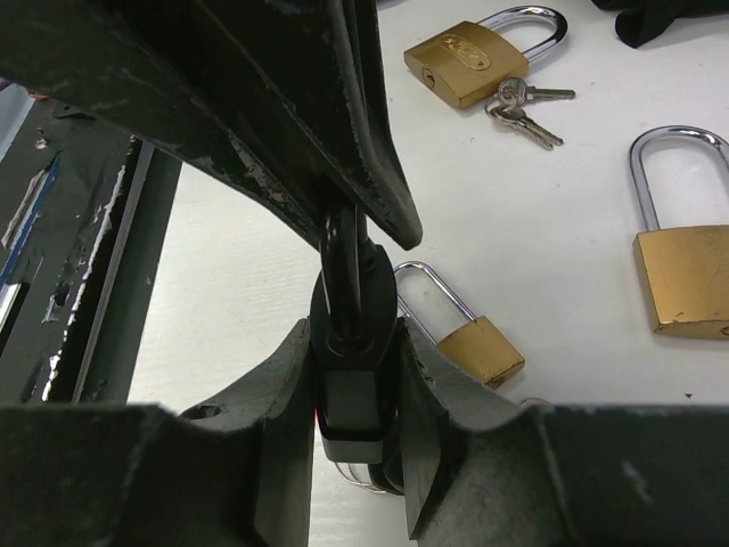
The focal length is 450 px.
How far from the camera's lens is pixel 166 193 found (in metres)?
0.311

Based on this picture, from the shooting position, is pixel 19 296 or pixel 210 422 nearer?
pixel 210 422

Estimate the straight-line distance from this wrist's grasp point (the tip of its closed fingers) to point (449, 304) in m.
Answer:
0.069

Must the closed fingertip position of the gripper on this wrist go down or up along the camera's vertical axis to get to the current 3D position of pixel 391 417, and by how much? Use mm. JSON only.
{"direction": "down", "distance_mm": 25}

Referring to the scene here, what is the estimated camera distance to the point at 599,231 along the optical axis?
209mm

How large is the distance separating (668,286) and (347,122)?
163mm

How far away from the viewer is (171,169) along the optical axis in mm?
323

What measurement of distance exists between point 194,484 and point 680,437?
0.135 ft

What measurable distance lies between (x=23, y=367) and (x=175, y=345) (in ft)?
0.290

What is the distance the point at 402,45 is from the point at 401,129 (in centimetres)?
9.2

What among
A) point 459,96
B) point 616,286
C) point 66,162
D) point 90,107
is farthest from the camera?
point 66,162

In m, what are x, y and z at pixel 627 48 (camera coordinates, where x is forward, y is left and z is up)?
(0.272, -0.163, 0.140)

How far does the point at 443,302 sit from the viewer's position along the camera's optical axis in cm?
20.6

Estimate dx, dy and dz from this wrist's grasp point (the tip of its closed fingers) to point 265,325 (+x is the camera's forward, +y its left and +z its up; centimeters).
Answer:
(7.1, 4.7, -0.8)

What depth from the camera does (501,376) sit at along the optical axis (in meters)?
0.172

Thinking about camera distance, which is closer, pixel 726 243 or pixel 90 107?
pixel 90 107

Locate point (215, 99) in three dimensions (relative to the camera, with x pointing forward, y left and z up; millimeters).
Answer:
(69, 23, 27)

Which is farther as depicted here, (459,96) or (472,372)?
(459,96)

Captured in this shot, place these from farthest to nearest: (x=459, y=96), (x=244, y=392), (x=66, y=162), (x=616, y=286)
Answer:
1. (x=66, y=162)
2. (x=459, y=96)
3. (x=616, y=286)
4. (x=244, y=392)

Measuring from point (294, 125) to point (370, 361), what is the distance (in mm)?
63

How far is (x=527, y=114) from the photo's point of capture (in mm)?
260

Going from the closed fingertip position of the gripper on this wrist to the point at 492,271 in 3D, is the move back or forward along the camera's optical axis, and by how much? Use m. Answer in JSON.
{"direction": "forward", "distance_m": 0.060}

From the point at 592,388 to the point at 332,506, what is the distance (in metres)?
0.111

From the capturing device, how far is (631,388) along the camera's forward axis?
0.170 meters

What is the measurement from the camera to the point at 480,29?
288 mm

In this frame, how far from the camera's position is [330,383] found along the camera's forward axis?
0.393ft

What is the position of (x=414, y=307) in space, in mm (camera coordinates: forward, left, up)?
(208, -23, -15)
